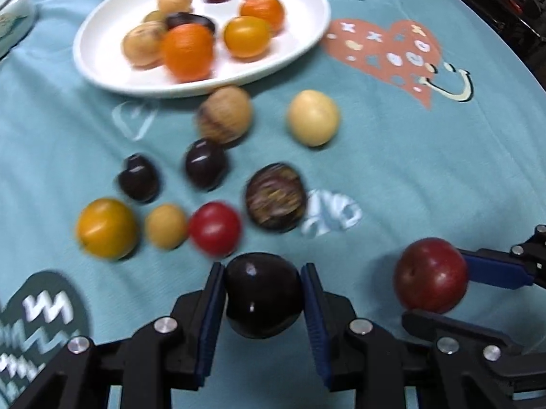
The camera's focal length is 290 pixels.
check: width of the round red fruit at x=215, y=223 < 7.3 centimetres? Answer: Yep.
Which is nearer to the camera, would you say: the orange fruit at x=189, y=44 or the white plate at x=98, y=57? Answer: The orange fruit.
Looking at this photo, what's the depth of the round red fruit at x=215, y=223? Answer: 16.0 centimetres.
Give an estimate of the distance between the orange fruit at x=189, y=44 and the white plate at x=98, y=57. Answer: 11.4 centimetres.
